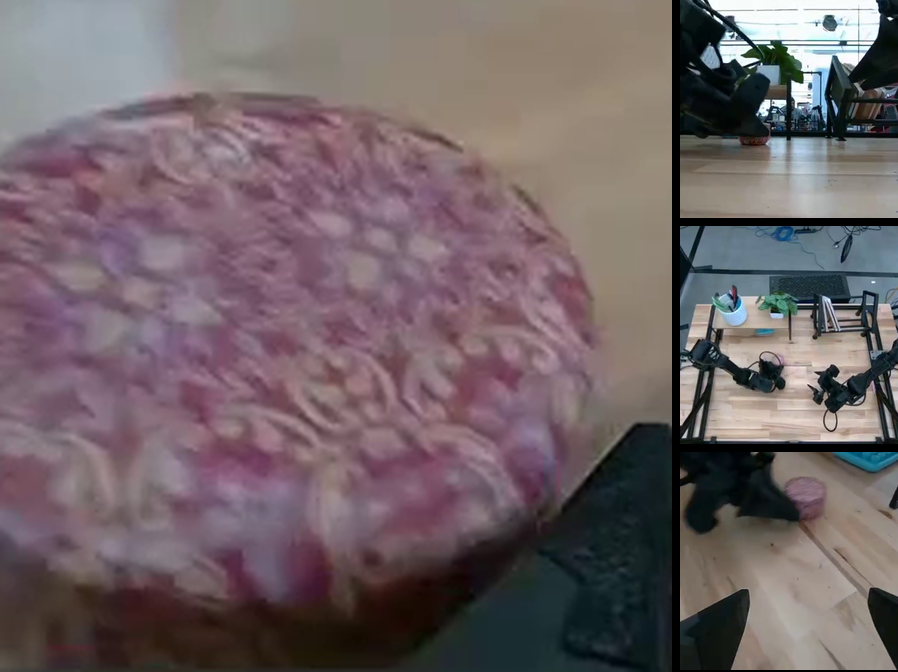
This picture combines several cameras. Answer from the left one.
Measured from the camera, the spot at [105, 124] sits behind the small round pink patterned tin at pixel [235, 397] by 0.023 m.
The estimated depth of the spot at [510, 198] from the camera is 0.109 m.
The distance between the lens and the spot at [228, 430] is 0.087 m.
